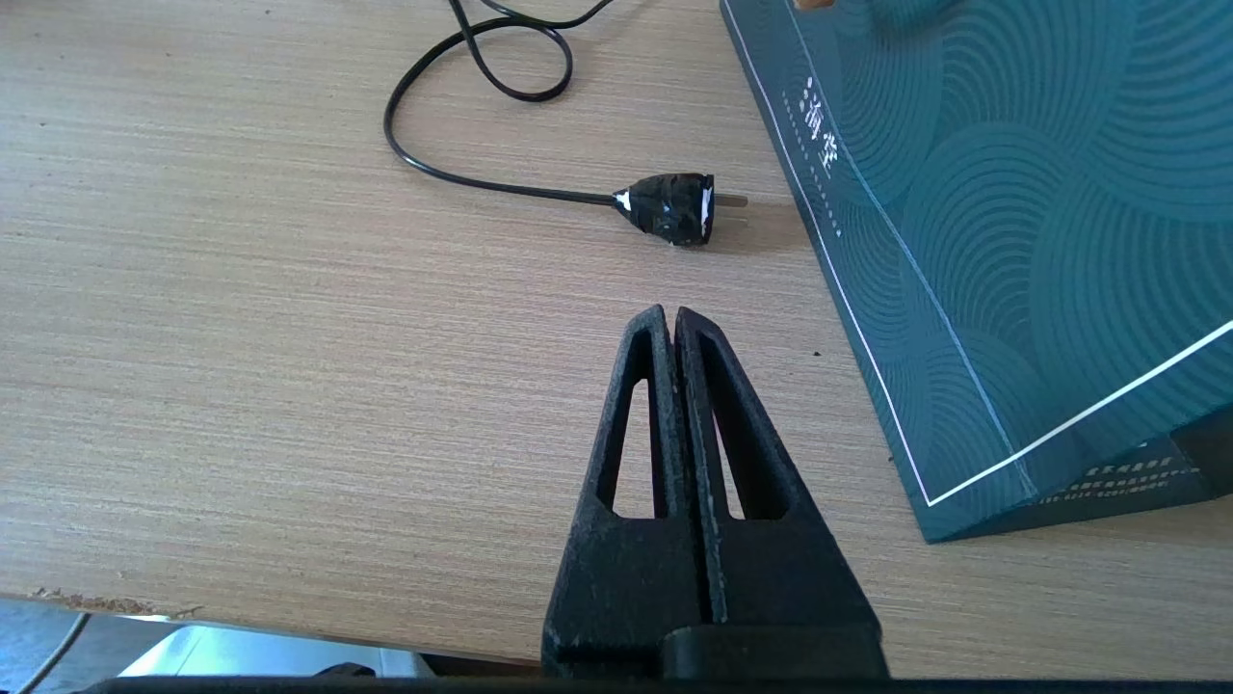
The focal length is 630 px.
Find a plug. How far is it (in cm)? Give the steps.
Pixel: (669, 200)
Opposite edges: (680, 173), (680, 245)
Size in pixels = 245 − 173 = 72 px
Actual size ≈ 2.9 cm
Depth = focal length × actual size ÷ size in pixels = 630 × 2.9 ÷ 72 = 25.4 cm
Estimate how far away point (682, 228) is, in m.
0.260
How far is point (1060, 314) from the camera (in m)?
0.147
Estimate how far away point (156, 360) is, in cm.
24.5
